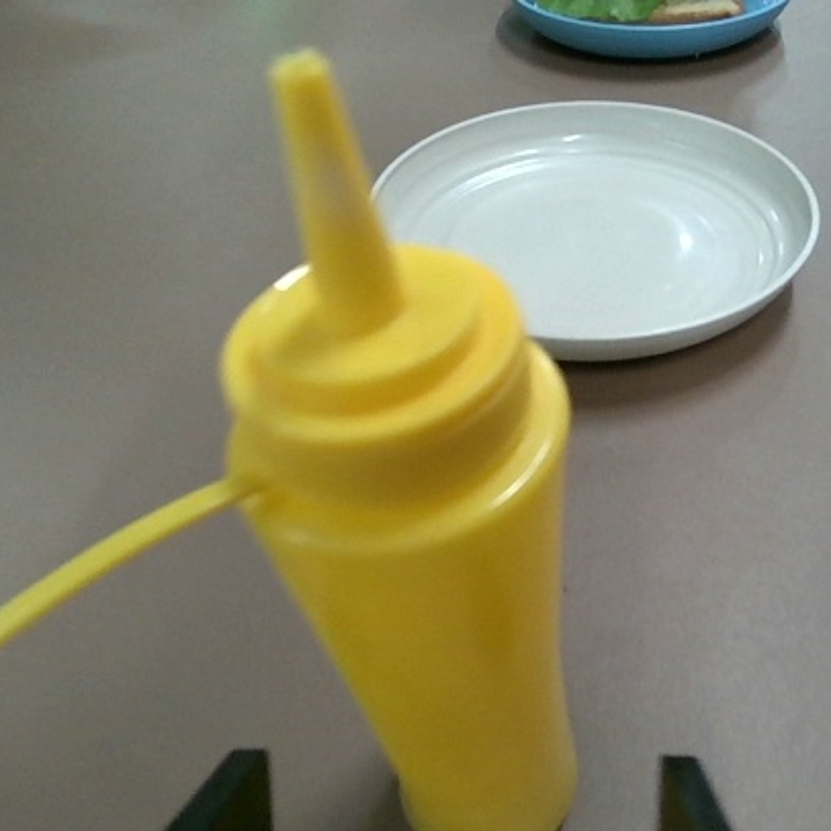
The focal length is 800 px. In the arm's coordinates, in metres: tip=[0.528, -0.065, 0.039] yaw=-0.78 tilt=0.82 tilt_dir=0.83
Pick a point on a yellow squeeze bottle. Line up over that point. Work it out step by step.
Yellow squeeze bottle: at (402, 428)
Where the gripper would land: (470, 782)
Gap right in the picture ≈ 0.001 m
Gap up in the picture ≈ 0.006 m
Picture right, in the arm's axes = (cos(yaw), sin(yaw)) = (cos(-0.78), sin(-0.78)) = (0.711, -0.703)
Picture up, in the arm's axes = (-sin(yaw), cos(yaw)) = (0.703, 0.711)
Move = gap right * picture right + gap up * picture up = 0.001 * (0.711, -0.703) + 0.006 * (0.703, 0.711) = (0.005, 0.004) m
Goal = tip + move = (0.528, -0.065) + (0.005, 0.004) = (0.533, -0.061) m
Length of the move = sqrt(0.005^2 + 0.004^2) = 0.006 m
Lined up before the move (within 0.02 m)? 0.006 < 0.02, so yes
